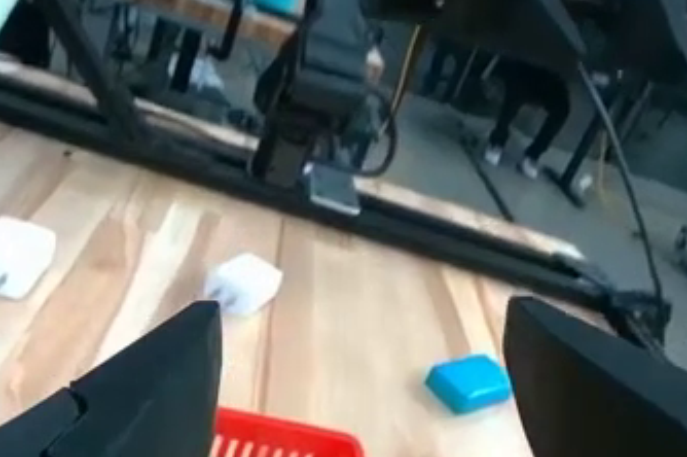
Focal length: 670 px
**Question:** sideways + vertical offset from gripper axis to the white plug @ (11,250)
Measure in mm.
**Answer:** left by 193mm; down by 101mm

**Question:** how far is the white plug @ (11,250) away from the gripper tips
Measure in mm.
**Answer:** 348mm

